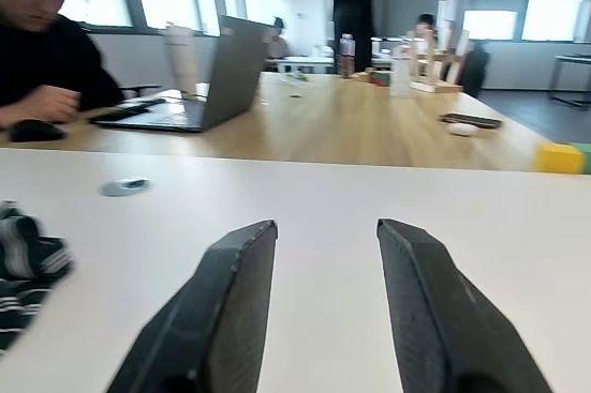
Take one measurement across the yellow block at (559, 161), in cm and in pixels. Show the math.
Physical size ≈ 4.2 cm
Opposite edges: (559, 173), (561, 144)
Size in pixels = √((561 - 559)² + (173 - 144)²) = 29 px
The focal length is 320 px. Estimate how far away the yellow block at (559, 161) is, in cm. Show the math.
Depth = focal length × physical size / size in pixels = 320 × 4.2 / 29 = 46.3 cm
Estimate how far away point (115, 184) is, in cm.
43.8
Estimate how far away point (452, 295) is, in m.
0.062
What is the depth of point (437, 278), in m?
0.065
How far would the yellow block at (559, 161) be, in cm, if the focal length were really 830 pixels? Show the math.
Depth = focal length × physical size / size in pixels = 830 × 4.2 / 29 = 120.2 cm
